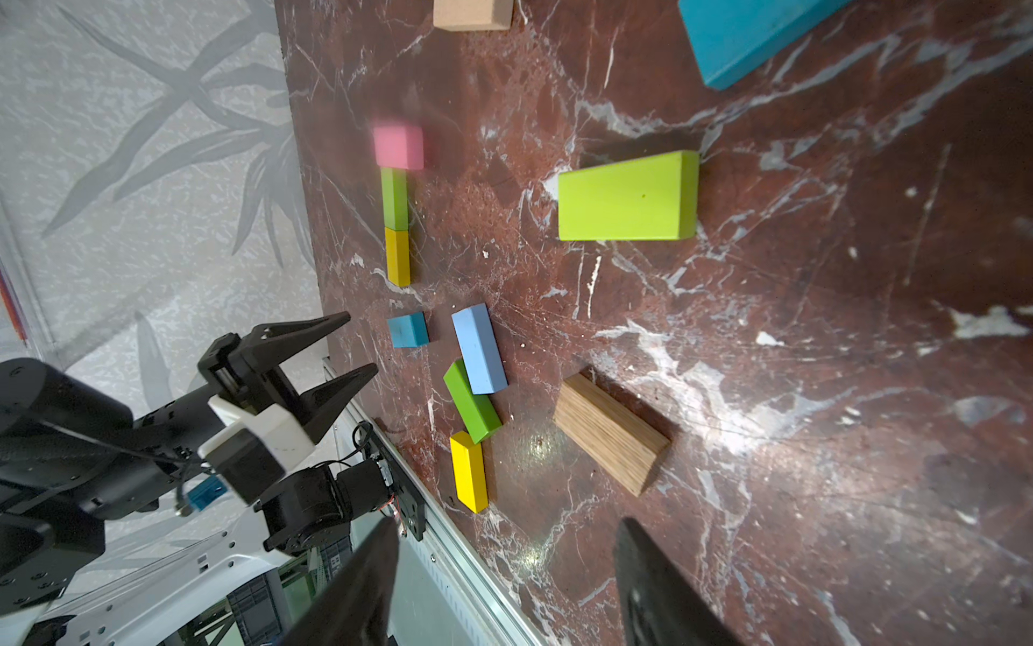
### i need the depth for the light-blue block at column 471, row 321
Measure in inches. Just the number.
10.3

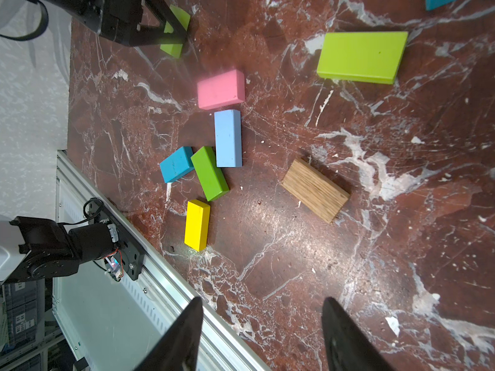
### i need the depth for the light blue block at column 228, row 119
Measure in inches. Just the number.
9.3

